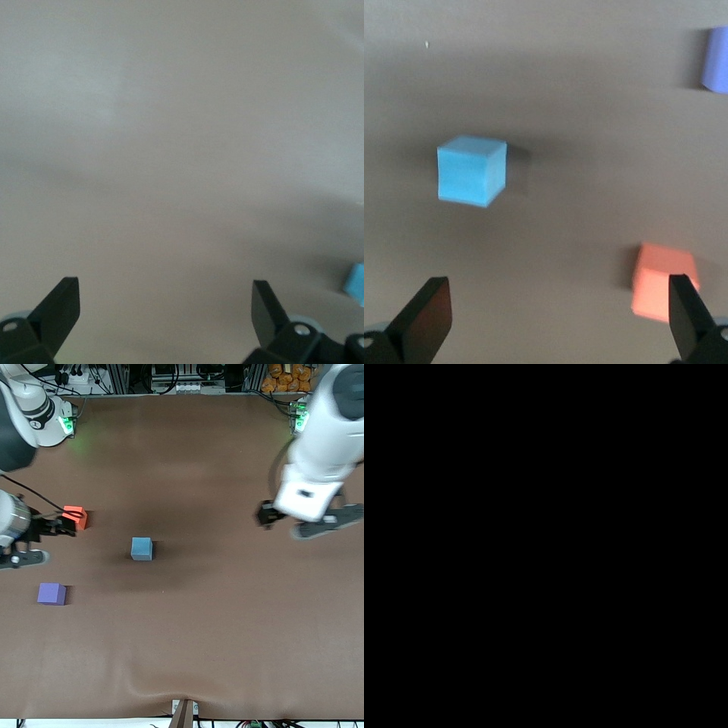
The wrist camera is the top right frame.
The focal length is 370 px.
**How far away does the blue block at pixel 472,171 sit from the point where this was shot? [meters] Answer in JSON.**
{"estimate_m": 0.402}

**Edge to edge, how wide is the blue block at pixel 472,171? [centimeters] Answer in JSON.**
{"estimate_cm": 7.9}

